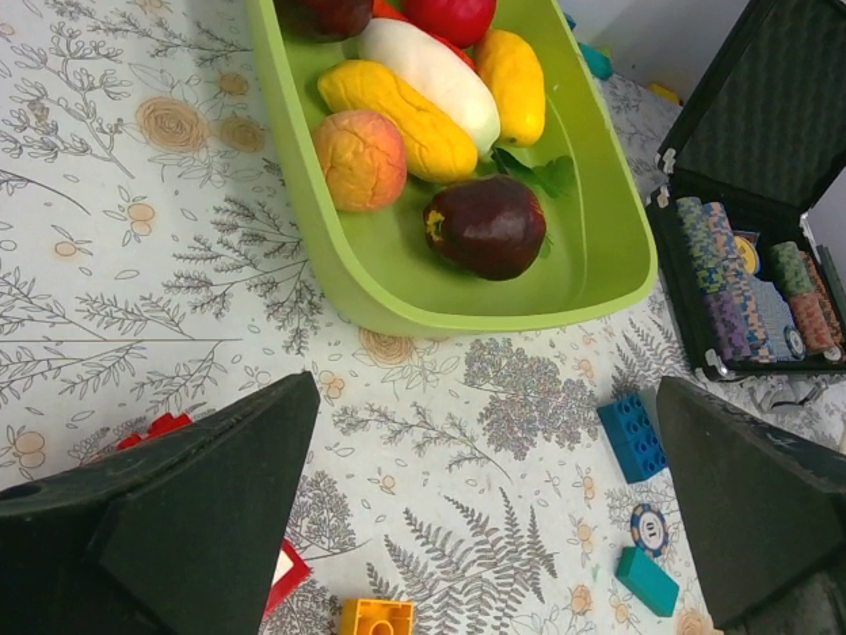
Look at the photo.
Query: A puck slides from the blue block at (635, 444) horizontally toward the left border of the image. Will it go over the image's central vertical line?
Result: Yes.
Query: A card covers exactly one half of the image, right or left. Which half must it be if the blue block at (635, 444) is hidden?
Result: Right.
